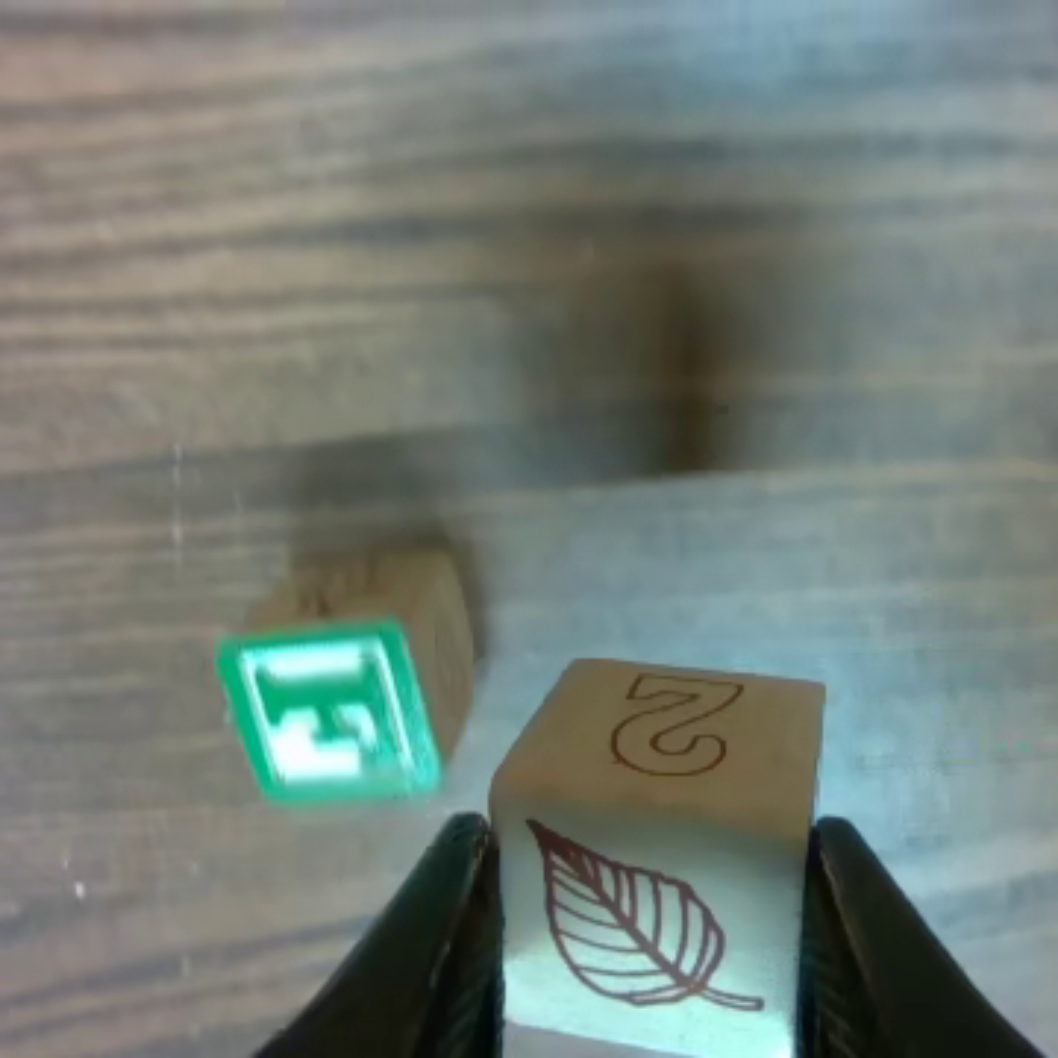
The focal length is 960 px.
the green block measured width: 29 millimeters
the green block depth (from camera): 140 millimeters
